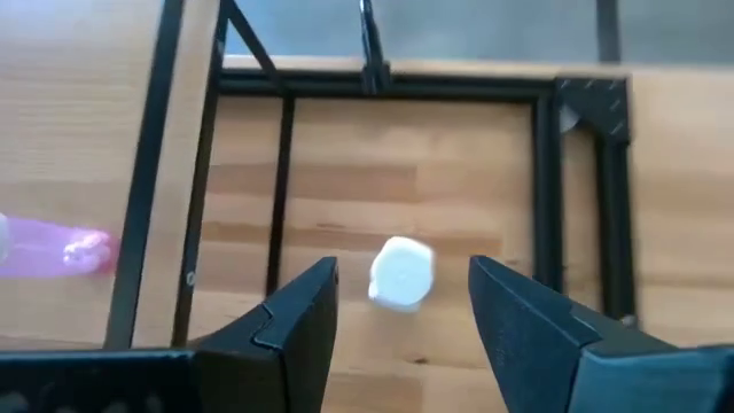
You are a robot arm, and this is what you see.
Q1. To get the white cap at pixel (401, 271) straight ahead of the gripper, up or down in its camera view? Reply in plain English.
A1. Down, in the camera frame.

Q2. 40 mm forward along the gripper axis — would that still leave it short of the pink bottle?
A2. Yes

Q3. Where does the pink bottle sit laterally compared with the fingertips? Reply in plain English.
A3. Maybe 177 mm left.

